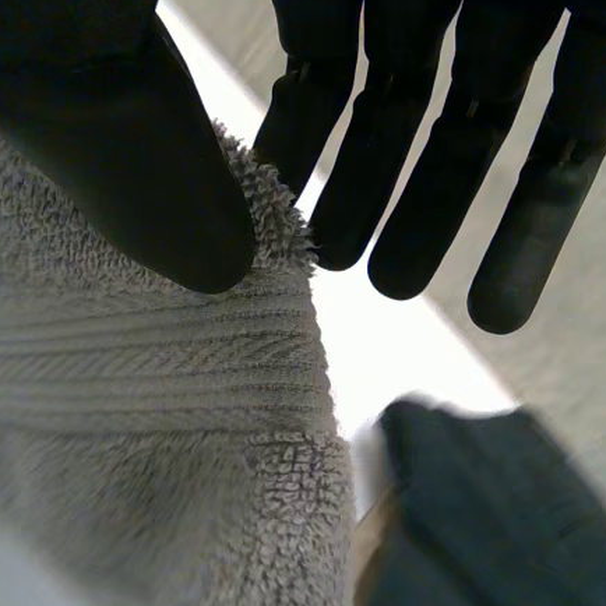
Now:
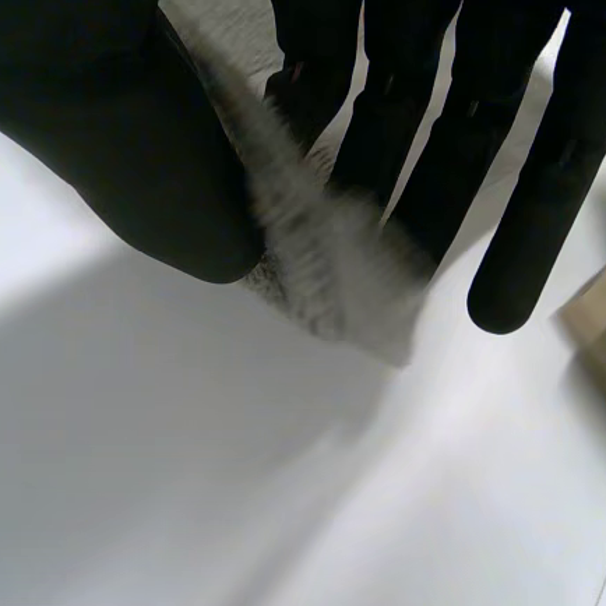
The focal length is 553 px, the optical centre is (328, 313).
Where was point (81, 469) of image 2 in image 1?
out of view
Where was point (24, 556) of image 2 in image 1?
out of view
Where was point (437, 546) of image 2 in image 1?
out of view
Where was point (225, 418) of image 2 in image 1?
out of view
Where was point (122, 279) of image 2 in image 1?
out of view
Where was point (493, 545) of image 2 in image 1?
out of view
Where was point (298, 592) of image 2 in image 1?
out of view
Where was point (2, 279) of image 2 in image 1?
out of view
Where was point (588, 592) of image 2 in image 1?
out of view
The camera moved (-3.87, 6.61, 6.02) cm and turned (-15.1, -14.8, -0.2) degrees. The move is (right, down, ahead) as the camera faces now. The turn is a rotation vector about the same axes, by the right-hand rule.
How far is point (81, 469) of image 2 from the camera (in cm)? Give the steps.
In image 1: out of view, so can't triangulate
Depth ≈ 16.4 cm
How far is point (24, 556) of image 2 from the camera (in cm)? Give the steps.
In image 1: out of view, so can't triangulate
Depth ≈ 15.4 cm
